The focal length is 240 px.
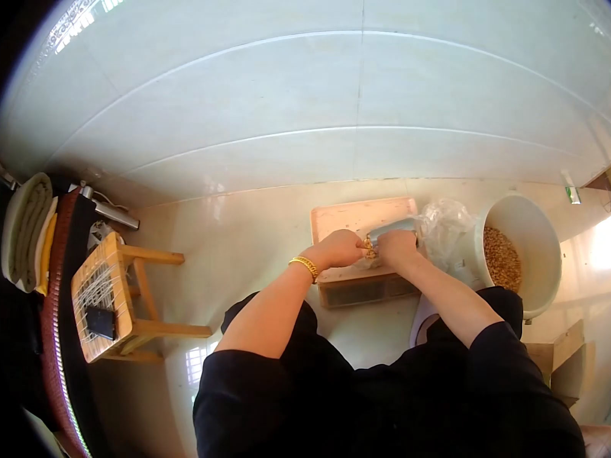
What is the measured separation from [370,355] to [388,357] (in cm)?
5.5

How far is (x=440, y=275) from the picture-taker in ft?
1.146

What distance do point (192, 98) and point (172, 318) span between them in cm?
81.3

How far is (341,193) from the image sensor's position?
866 mm

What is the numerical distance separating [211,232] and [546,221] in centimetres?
119.6

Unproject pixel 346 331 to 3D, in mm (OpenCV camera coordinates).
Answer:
(124, 325, 692)

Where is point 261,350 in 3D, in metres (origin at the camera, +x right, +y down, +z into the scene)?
(-0.055, 0.140, 0.246)

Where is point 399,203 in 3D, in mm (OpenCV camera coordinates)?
(293, -81, 696)

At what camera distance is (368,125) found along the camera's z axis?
0.595 m

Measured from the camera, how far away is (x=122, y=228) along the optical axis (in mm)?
960

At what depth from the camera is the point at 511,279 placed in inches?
20.53

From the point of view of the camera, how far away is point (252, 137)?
647mm

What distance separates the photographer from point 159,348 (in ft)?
2.367

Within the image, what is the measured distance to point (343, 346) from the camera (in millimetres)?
650

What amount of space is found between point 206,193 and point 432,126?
0.875 metres

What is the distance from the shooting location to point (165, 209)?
0.990m

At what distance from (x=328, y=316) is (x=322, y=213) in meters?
0.329

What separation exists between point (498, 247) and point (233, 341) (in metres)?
0.793
